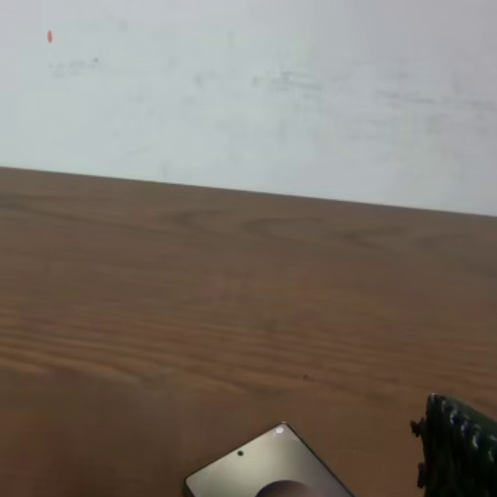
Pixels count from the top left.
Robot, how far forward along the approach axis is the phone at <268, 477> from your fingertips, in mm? 105 mm
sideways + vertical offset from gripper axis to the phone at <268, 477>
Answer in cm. right 3.6 cm; down 15.0 cm
